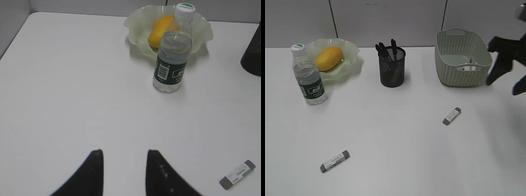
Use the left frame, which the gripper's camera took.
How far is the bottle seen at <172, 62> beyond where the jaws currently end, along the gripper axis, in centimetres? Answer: 32.7
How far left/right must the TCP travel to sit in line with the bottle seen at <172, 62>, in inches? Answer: 3.6 right
